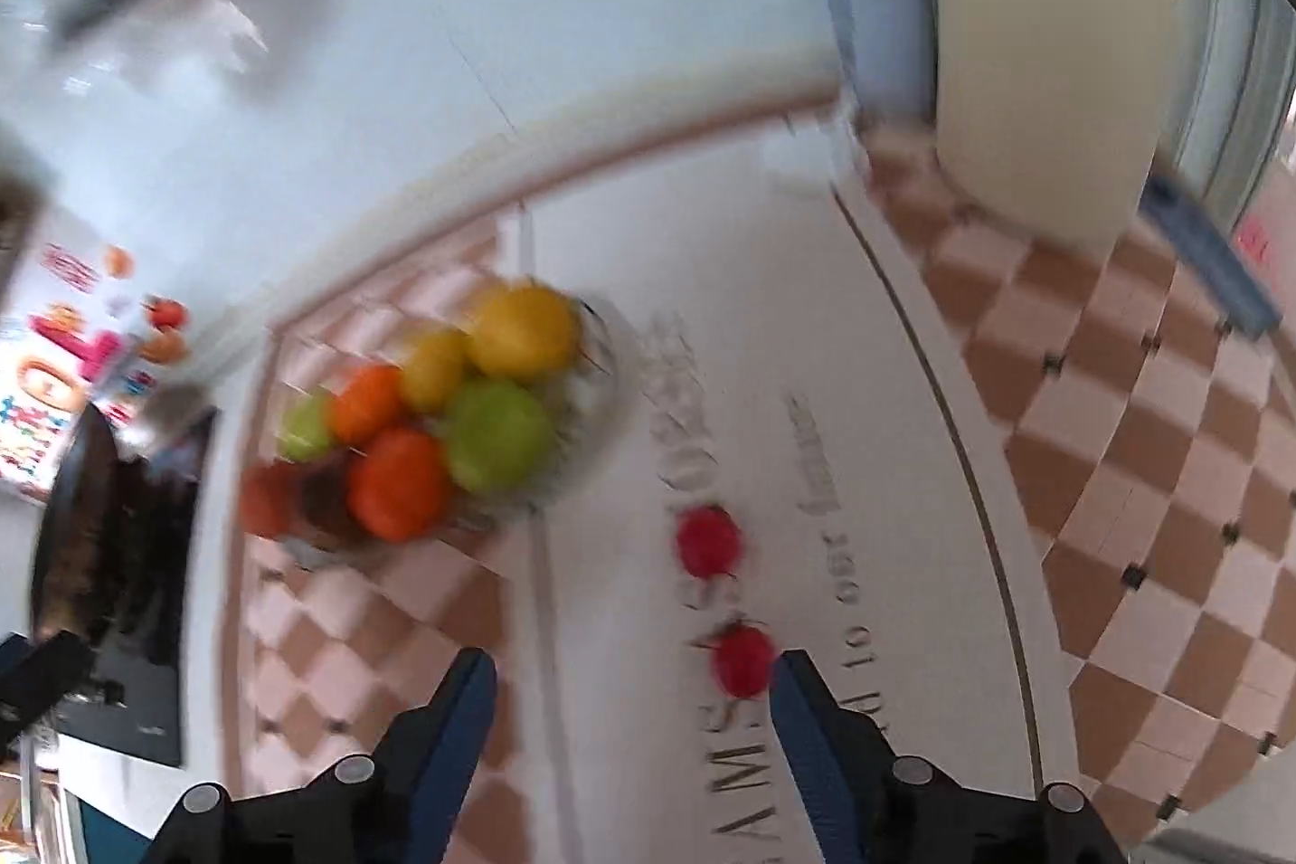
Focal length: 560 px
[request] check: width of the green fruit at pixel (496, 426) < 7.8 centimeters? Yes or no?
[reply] Yes.
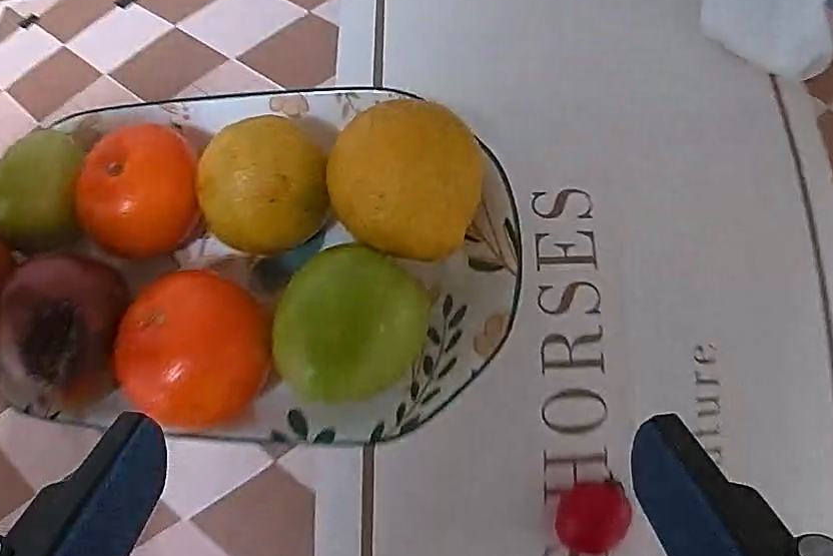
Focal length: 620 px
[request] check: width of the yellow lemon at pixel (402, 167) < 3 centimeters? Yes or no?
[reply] No.
